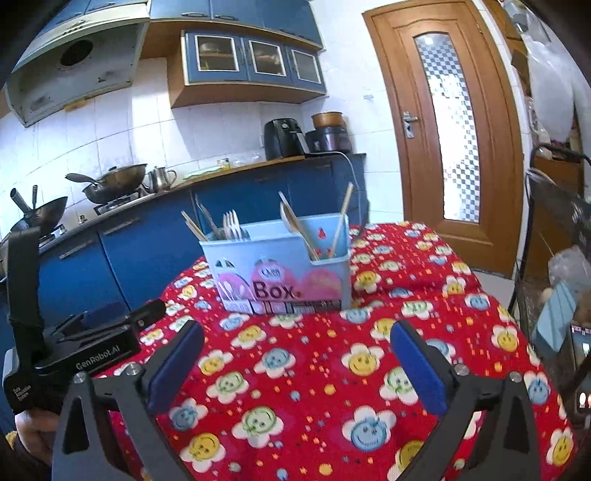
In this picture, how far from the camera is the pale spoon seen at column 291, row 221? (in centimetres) Estimated at 28.6 cm.
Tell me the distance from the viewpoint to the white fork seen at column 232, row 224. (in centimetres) About 32.6 cm.
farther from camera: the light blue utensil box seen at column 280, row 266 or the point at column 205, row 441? Probably the light blue utensil box seen at column 280, row 266.
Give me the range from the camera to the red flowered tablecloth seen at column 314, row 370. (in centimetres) 19.4 cm.
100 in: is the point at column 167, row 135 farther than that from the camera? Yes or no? no
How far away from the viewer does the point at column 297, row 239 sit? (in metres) Approximately 0.244 m.
